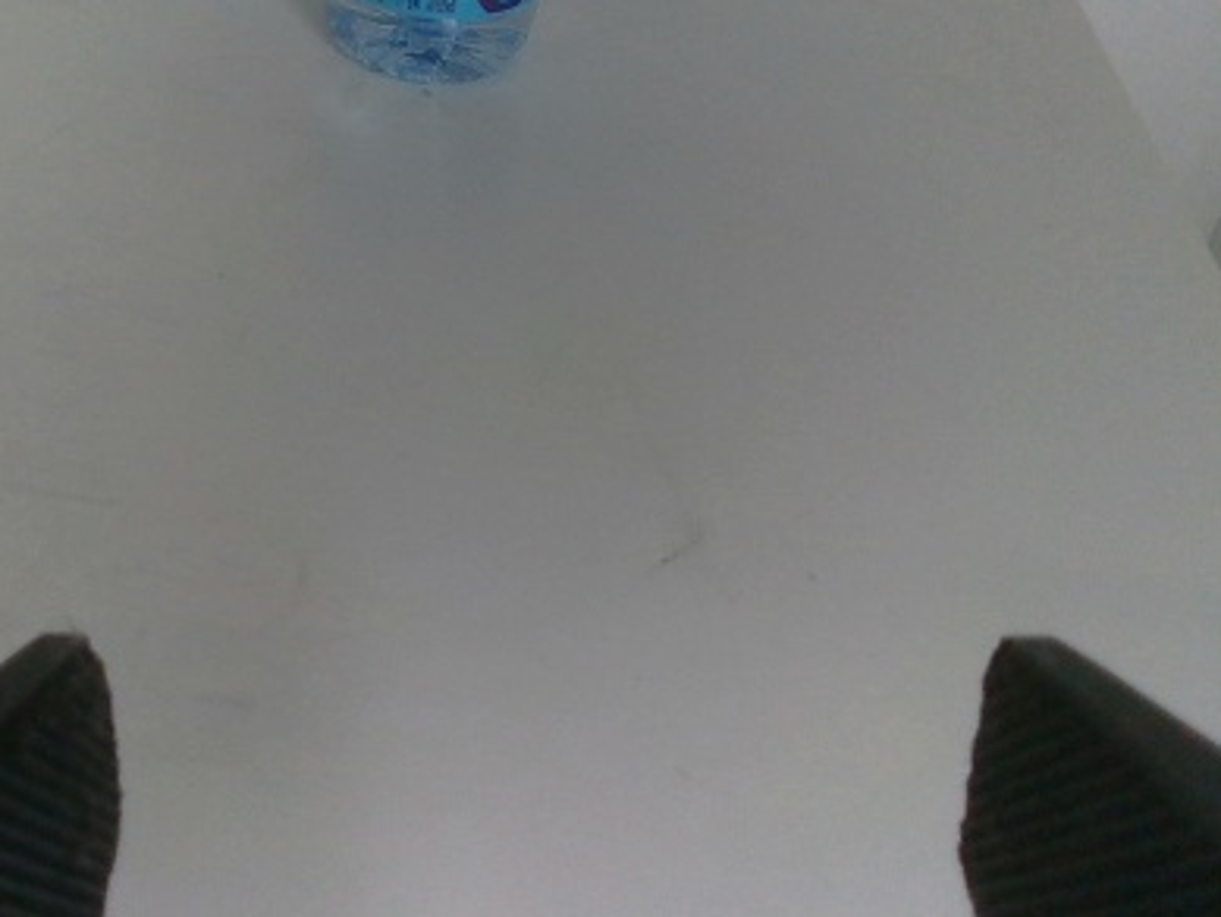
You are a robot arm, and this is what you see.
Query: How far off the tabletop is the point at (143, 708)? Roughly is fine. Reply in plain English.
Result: It's 0 inches up.
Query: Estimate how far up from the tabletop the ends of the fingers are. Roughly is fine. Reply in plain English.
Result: The tips are 5 inches up.
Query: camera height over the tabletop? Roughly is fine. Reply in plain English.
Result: It's 8 inches up.
